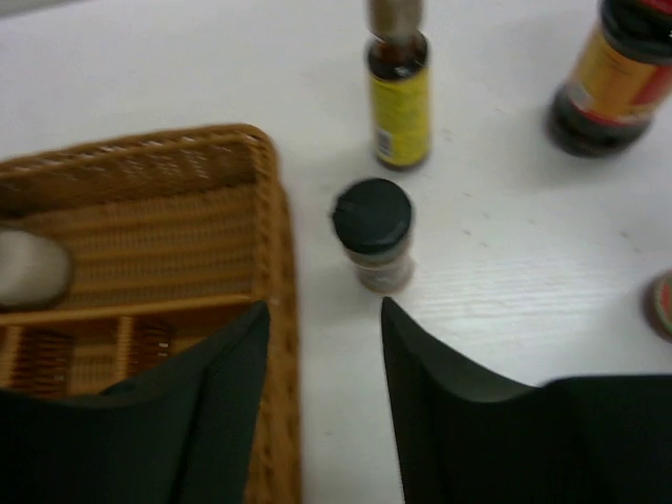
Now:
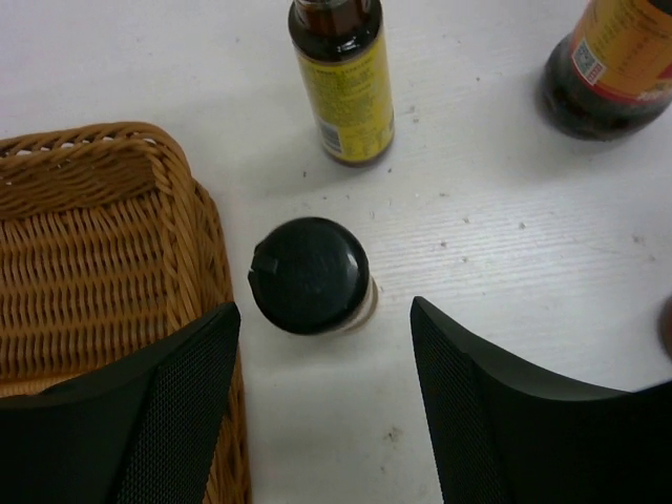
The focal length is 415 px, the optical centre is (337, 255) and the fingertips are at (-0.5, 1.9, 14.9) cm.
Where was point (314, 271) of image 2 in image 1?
[377, 212]
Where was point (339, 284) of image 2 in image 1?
[394, 220]
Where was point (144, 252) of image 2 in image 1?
[232, 227]
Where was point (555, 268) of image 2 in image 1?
[558, 254]
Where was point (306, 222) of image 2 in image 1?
[373, 181]
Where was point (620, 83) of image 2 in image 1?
[602, 109]
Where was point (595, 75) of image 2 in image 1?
[585, 103]
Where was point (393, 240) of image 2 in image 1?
[426, 227]
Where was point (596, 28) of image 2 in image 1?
[583, 70]
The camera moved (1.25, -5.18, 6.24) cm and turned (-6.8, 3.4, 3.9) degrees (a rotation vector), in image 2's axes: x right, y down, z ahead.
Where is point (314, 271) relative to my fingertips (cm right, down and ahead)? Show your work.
Same point in image 1: (377, 212)
Lens distortion: small
Without the rotation = (377, 212) rotated by (6.8, -3.4, -3.9) degrees = (348, 160)
Shift in y = 160 − 271 = -111 px
Pixels from centre = 160 − 255 = -95 px
Depth = (focal length × move down − pixels from centre × move ahead) ÷ shift = (415 × (-5.18) − (-95) × 6.24) ÷ (-111) = (-2149.7 − (-592.8)) ÷ (-111) = -1556.9 ÷ (-111) = 14.0 cm
Right of the camera = (x − centre x) × depth ÷ focal length = (314 − 337) × 14.0 ÷ 415 = -0.8 cm
Down from the camera = (y − centre y) × depth ÷ focal length = (271 − 255) × 14.0 ÷ 415 = 0.5 cm
Offset = (right, down, depth) − fingertips = (-0.8, 0.5, 14.0) − (-0.5, 1.9, 14.9) = (-0.3, -1.4, -0.9) cm
Between the fingers? maybe
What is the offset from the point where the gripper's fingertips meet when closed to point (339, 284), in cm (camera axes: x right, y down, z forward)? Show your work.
Same point in image 1: (394, 220)
Lens distortion: small
Without the rotation = (394, 220) rotated by (6.8, -3.4, -3.9) degrees = (366, 167)
Shift in y = 167 − 284 = -117 px
Pixels from centre = 167 − 255 = -88 px
Depth = (focal length × move down − pixels from centre × move ahead) ÷ shift = (415 × (-5.18) − (-88) × 6.24) ÷ (-117) = (-2149.7 − (-549.12)) ÷ (-117) = -1600.58 ÷ (-117) = 13.7 cm
Right of the camera = (x − centre x) × depth ÷ focal length = (339 − 337) × 13.7 ÷ 415 = 0.1 cm
Down from the camera = (y − centre y) × depth ÷ focal length = (284 − 255) × 13.7 ÷ 415 = 1.0 cm
Offset = (right, down, depth) − fingertips = (0.1, 1.0, 13.7) − (-0.5, 1.9, 14.9) = (0.6, -0.9, -1.2) cm
Between the fingers? maybe
